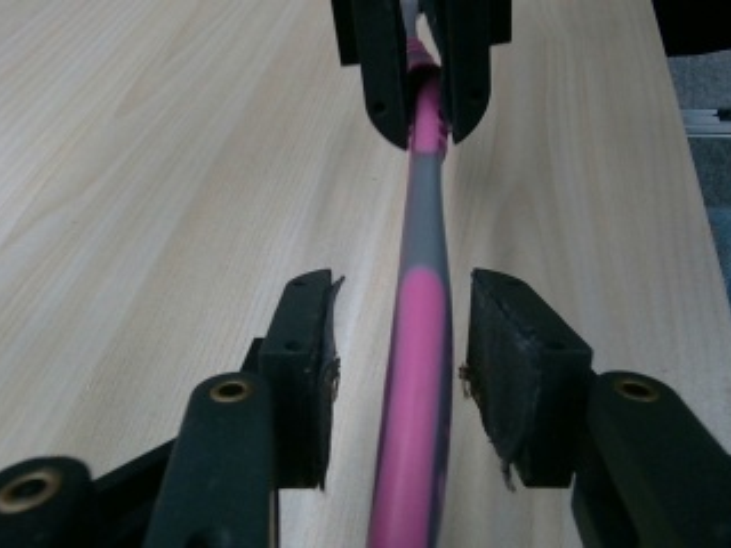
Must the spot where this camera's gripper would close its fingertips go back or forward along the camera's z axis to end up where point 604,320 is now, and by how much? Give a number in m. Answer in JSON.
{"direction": "forward", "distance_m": 0.035}

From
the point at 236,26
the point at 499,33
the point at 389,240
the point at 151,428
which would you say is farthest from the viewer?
the point at 236,26

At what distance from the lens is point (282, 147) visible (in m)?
0.212

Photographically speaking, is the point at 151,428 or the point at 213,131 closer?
the point at 151,428

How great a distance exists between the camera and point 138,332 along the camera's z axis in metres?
0.162

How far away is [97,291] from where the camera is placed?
0.174 meters

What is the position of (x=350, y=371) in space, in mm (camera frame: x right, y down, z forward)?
(-4, 29, 146)

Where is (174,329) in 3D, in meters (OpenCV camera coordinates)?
(-0.062, 0.018, 0.161)

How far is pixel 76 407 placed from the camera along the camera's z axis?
14.8cm

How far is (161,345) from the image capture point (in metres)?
0.158

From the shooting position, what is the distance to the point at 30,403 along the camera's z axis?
15.0 centimetres

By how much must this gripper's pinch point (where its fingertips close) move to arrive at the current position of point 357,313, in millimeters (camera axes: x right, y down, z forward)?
(-12, 6, 45)

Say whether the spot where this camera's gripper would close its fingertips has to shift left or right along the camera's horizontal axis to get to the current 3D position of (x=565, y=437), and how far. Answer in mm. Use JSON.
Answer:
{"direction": "right", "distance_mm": 16}

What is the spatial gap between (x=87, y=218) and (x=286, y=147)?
0.086 m

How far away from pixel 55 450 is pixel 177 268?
6.8cm

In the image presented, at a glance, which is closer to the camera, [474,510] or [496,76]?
[474,510]

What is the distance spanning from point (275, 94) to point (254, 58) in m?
0.039

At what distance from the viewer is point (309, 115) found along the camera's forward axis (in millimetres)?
224

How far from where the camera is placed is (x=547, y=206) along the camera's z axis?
17.7cm

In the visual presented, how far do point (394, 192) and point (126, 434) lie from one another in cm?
12.0

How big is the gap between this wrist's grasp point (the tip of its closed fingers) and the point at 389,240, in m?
0.064

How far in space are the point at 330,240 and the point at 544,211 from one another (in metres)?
0.077

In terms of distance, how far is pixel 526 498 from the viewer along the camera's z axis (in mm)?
120

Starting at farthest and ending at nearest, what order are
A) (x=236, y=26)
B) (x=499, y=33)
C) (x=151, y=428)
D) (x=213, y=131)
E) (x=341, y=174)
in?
(x=236, y=26) > (x=213, y=131) > (x=341, y=174) > (x=151, y=428) > (x=499, y=33)

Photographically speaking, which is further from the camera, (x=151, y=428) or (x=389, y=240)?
(x=389, y=240)

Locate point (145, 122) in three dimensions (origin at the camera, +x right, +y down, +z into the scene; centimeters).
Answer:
(-10.6, -7.3, 23.5)

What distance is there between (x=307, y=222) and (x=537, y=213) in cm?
8.3
